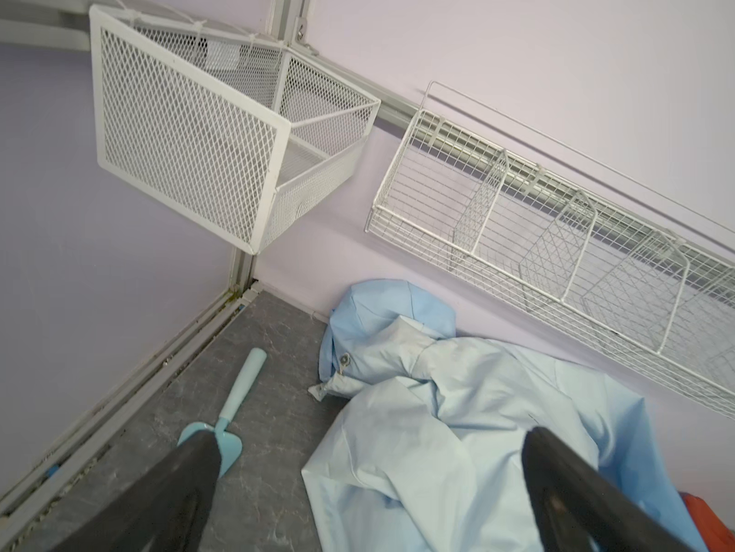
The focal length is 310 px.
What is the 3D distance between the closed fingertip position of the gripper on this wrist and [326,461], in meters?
0.333

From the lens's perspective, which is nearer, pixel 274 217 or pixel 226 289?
pixel 274 217

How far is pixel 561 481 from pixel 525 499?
332 millimetres

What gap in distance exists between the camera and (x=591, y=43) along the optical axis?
1.178 feet

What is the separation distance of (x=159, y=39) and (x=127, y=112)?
7.4cm

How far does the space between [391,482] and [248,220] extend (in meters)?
0.288

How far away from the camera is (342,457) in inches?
14.66

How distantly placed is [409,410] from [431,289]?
0.764 feet

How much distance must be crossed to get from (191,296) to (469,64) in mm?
525

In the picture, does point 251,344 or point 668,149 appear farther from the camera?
point 251,344

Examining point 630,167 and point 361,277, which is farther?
point 361,277

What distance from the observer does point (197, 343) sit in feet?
1.616

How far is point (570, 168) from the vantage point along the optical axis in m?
0.419

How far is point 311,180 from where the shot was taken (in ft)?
0.933

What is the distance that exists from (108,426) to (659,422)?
2.869 ft

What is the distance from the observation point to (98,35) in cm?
19.2

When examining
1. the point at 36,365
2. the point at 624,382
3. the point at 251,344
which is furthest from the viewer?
the point at 624,382

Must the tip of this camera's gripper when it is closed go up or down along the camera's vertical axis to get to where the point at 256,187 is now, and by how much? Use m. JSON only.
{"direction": "up", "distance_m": 0.108}

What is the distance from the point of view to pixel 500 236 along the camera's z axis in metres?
0.496

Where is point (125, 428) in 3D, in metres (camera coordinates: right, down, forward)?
(-0.291, 0.170, 0.370)

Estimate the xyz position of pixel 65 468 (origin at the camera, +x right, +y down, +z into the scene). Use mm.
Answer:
(-320, 191, 327)

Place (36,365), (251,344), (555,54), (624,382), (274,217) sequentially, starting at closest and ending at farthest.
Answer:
(274,217), (36,365), (555,54), (251,344), (624,382)

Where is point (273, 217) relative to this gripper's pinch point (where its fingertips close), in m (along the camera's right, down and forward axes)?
(-0.071, -0.092, 0.143)

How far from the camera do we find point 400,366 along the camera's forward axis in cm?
45.9

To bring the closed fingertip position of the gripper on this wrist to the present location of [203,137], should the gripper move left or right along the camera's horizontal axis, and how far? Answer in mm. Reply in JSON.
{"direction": "left", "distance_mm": 109}

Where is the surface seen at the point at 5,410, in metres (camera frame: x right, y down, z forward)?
(-0.333, 0.115, 0.282)

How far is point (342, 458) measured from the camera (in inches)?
14.59
